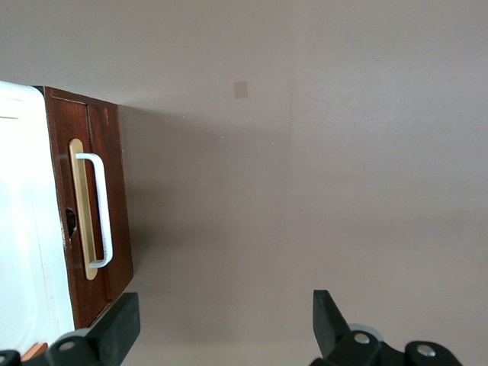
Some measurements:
To get my fingers lined up with the dark notch at (71,223), which way and how far do I move sideways? Answer in a sentence.

The TCP must translate sideways to align with the dark notch at (71,223), by 22.4 centimeters to the left.

How far sideways must you move the gripper to be aligned with the handle at (104,210)? Answer in a sentence.

Compared with the fingertips, the handle at (104,210) sits off to the side by 19.2 centimeters to the left.

How far is the handle at (104,210) from me, looking through this camera? Answer in a sentence.

The picture puts the handle at (104,210) at a depth of 42.5 centimeters.

Operator question: how far should I jog the arm left/right and up/down to center on the small pale square at (240,89)? Answer in a sentence.

The gripper is lined up with the small pale square at (240,89) once it moves 0.4 centimeters to the right and 16.5 centimeters up.

Estimate how much forward motion is left before the fingertips come level with the dark notch at (71,223). Answer in a sentence.

Depth-wise, along the approach, the dark notch at (71,223) lies in front of the fingers by 23.4 centimeters.

